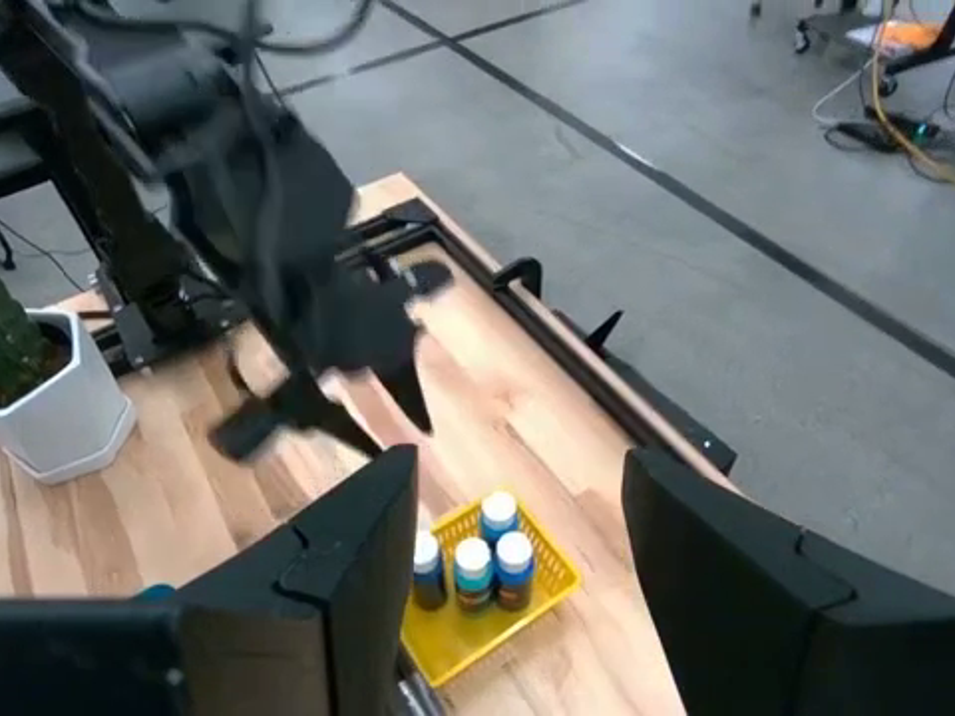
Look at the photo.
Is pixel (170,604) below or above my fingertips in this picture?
Below.

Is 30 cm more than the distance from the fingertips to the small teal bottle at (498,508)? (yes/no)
No.

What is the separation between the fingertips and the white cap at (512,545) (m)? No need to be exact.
Around 0.42 m.

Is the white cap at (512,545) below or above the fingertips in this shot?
Below.

